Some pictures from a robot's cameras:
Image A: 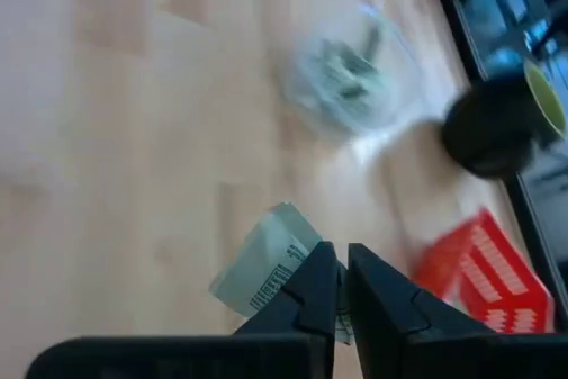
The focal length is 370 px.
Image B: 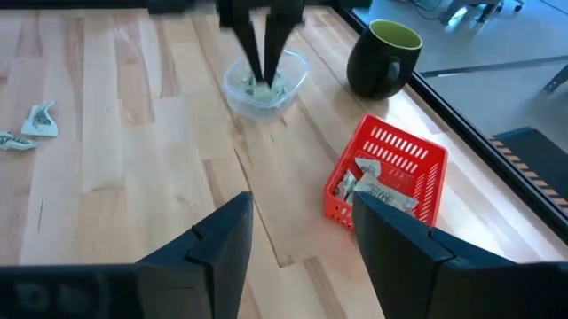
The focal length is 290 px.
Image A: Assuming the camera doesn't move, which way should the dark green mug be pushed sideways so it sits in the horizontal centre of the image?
left
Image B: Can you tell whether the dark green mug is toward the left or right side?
right
